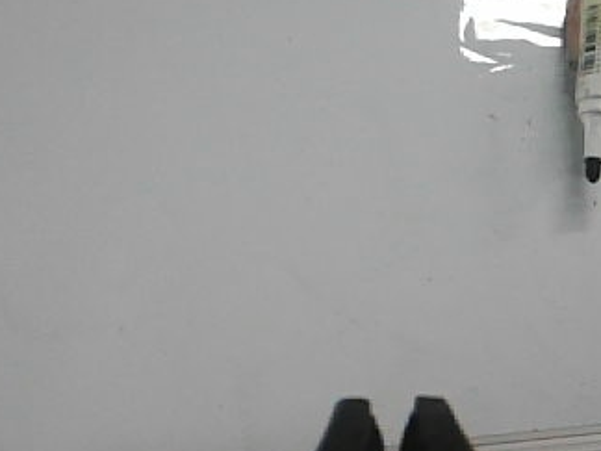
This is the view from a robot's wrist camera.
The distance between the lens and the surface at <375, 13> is 32.3 cm.
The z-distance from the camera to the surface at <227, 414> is 29.6 cm.
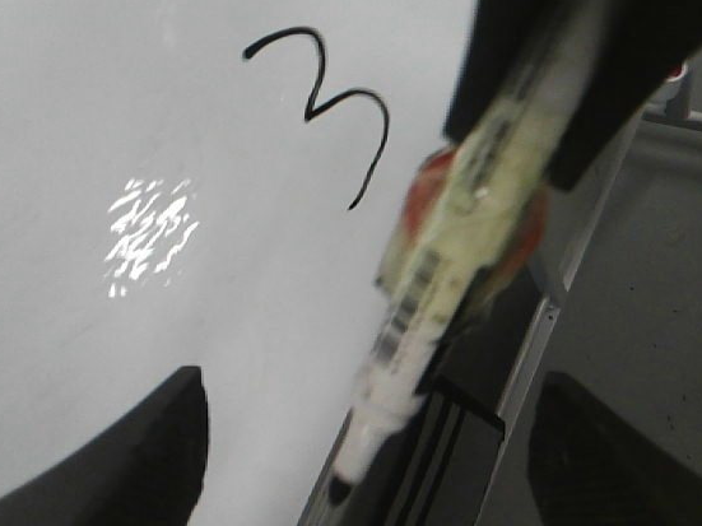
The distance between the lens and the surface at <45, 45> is 22.6 cm.
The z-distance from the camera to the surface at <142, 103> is 24.0 cm.
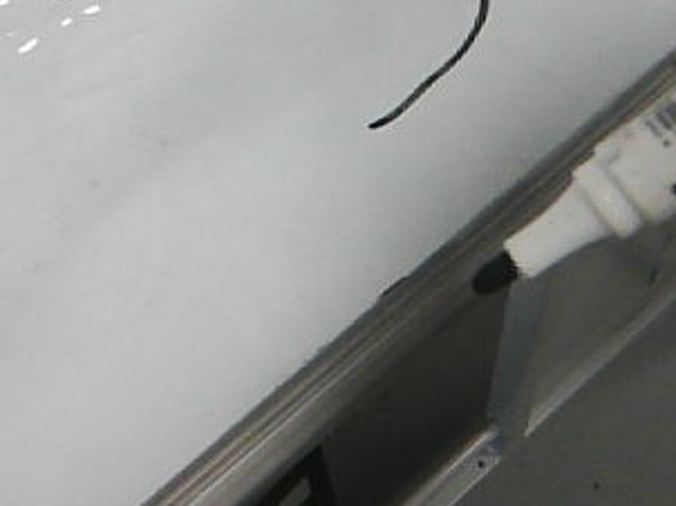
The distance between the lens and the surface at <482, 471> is 70.9 cm.
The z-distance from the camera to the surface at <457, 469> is 68.3 cm.
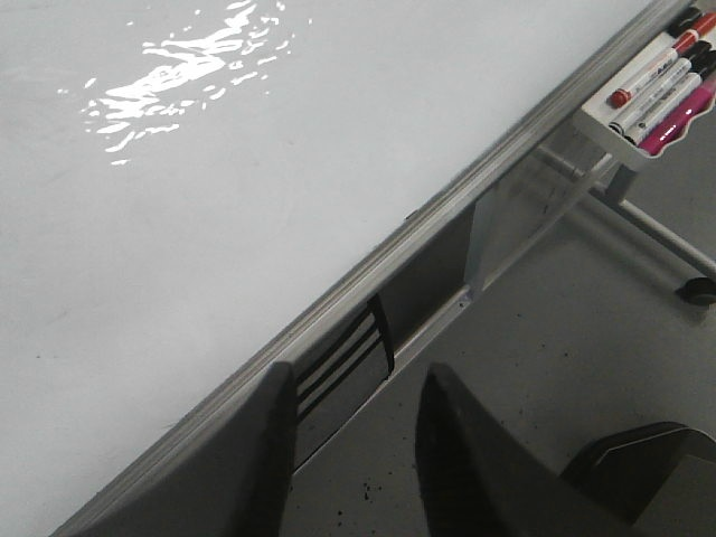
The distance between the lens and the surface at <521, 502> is 6.8 cm.
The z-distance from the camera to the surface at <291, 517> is 101.7 cm.
